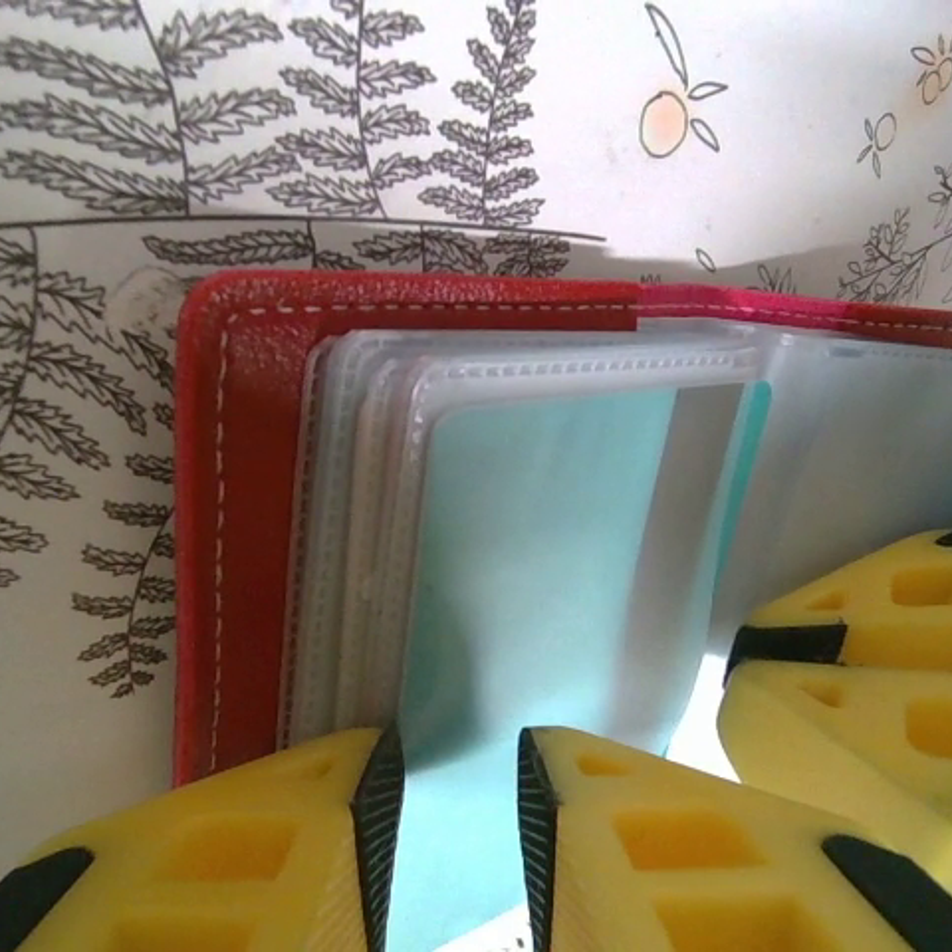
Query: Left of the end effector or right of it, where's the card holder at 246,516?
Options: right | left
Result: left
